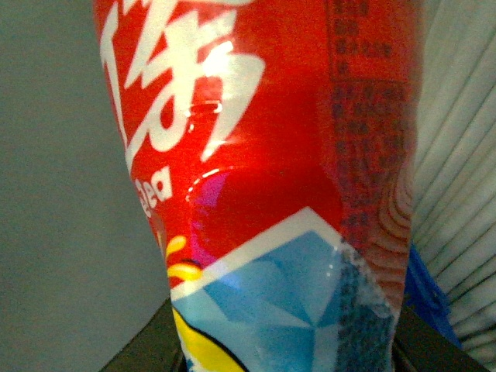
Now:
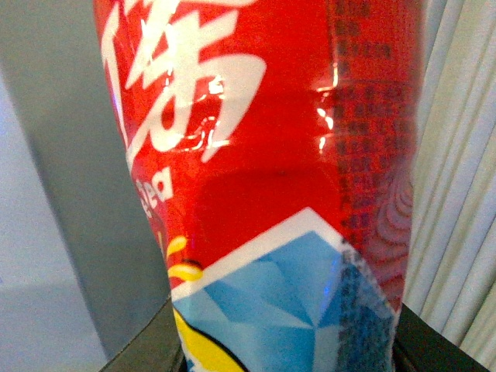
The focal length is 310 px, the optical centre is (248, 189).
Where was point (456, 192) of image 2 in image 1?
out of view
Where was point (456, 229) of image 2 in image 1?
out of view
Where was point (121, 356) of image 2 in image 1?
on the gripper
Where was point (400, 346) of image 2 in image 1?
on the gripper
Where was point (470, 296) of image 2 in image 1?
out of view
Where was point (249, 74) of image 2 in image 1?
moved
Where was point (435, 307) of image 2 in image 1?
out of view
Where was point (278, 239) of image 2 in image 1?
moved
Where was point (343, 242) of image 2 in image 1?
moved
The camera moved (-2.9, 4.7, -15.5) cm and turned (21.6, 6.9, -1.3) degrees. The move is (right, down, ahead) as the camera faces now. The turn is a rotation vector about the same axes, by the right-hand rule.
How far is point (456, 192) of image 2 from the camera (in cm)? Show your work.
In image 1: out of view, so can't triangulate
Depth ≈ 43.7 cm
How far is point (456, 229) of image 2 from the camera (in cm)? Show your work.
In image 1: out of view, so can't triangulate
Depth ≈ 44.4 cm
